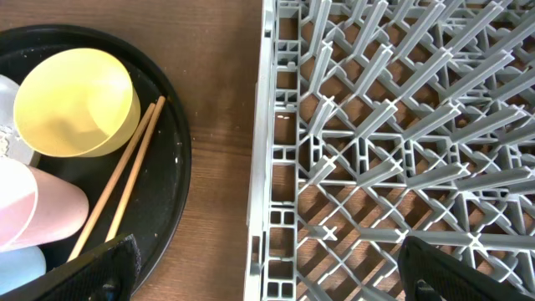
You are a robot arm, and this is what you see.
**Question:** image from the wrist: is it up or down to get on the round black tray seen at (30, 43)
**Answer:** Up

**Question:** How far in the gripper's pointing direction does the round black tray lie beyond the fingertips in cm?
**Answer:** 29.3 cm

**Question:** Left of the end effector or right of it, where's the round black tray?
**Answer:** Left

